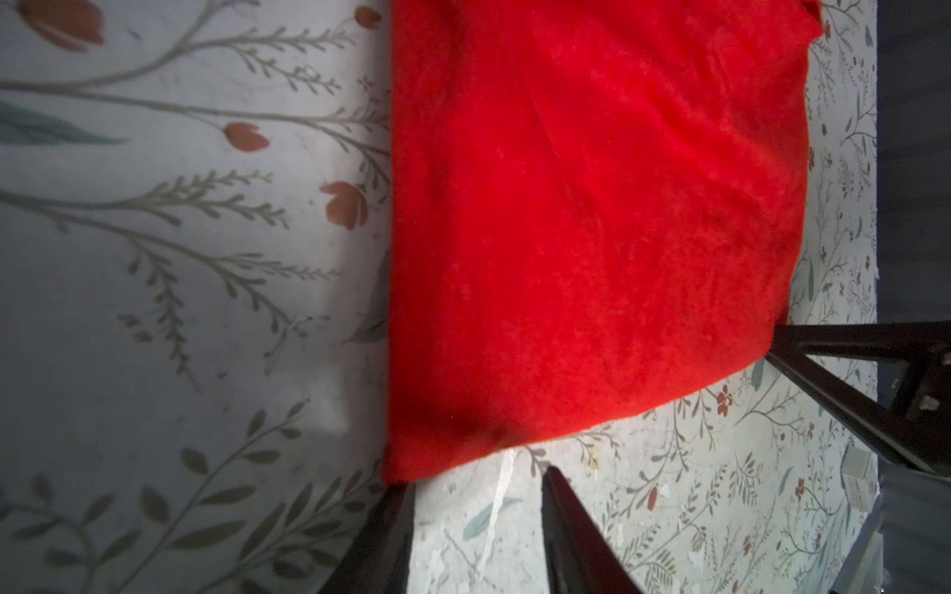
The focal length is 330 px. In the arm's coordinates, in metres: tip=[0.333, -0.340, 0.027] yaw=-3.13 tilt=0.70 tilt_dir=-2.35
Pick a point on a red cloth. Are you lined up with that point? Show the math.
Red cloth: at (602, 137)
Spot straight below the gripper: (451, 469)
Error right in the image ~ 0.046 m
Error up in the image ~ 0.101 m
Image right, in the arm's axes = (cos(yaw), sin(yaw)) = (cos(-3.13), sin(-3.13)) = (-1.000, -0.012)
Image up, in the arm's axes = (-sin(yaw), cos(yaw)) = (0.012, -1.000)
Move = error right * image right + error up * image up = 0.046 * (-1.000, -0.012) + 0.101 * (0.012, -1.000) = (-0.045, -0.102) m
Goal = tip + move = (0.333, -0.340) + (-0.045, -0.102) = (0.288, -0.442) m
Distance to move = sqrt((-0.045)**2 + (-0.102)**2) = 0.111 m
Lined up (within 0.02 m)? 0.111 >= 0.02, so no
